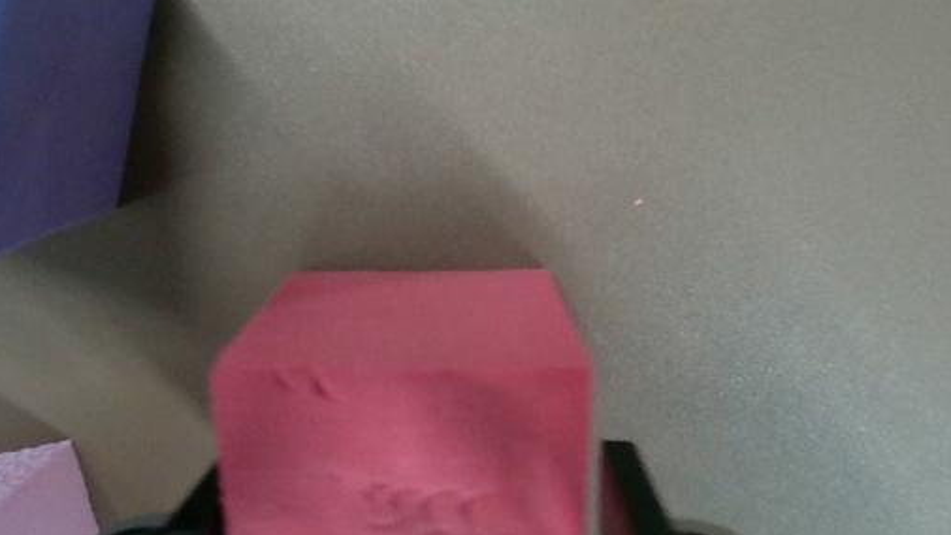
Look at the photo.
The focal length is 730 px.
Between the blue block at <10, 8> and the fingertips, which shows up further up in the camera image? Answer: In the camera image, the blue block at <10, 8> appears further up.
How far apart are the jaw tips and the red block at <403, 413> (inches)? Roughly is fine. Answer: The red block at <403, 413> is 2 inches away.
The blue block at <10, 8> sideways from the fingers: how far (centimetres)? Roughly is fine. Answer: That's 6 centimetres to the left.
